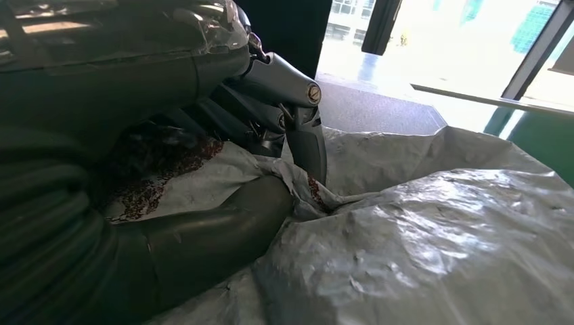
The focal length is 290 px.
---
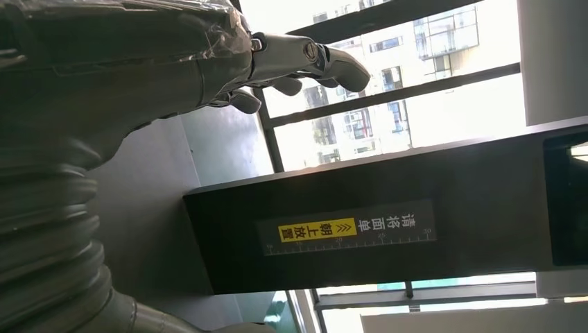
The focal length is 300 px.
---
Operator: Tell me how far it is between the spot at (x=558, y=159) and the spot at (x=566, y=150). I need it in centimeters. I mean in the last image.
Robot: 0.9
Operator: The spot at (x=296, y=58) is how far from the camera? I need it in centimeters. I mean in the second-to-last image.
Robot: 31.0
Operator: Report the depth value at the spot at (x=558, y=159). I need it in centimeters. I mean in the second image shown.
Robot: 25.6
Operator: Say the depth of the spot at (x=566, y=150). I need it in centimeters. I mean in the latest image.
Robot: 25.4
